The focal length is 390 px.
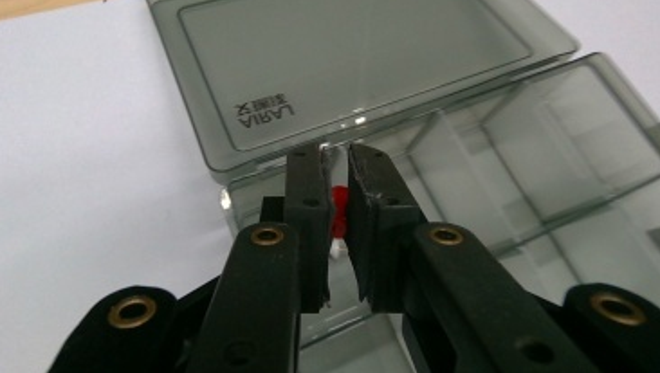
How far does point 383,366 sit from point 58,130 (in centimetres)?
18.7

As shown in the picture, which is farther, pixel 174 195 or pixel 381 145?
pixel 381 145

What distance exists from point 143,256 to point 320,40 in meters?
0.143

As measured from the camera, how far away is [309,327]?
0.557 feet

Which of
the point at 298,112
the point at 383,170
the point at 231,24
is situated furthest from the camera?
the point at 231,24

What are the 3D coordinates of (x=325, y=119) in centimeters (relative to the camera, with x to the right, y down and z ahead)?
(-0.2, -3.2, 19.0)

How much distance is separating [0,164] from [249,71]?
4.91 inches

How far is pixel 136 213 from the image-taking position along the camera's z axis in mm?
176

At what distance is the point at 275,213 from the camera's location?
9.0 cm

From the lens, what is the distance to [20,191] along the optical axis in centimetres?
17.1

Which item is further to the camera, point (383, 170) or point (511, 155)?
point (511, 155)

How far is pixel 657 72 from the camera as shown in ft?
0.835

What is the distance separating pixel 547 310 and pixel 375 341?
11.4 centimetres

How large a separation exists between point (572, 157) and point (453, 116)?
5.7cm

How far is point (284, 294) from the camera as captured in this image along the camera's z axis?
0.200 feet

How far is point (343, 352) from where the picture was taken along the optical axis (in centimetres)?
16.9

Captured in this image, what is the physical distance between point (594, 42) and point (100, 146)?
0.979ft

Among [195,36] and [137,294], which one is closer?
[137,294]

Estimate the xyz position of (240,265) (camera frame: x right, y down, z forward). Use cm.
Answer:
(-1.5, 1.4, 6.7)

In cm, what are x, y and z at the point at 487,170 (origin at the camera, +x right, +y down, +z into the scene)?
(8.3, -0.9, 21.1)

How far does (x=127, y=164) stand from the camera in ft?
0.599

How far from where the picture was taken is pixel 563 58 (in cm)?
20.2

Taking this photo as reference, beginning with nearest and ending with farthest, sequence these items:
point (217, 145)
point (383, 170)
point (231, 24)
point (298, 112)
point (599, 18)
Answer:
point (383, 170) → point (217, 145) → point (298, 112) → point (231, 24) → point (599, 18)
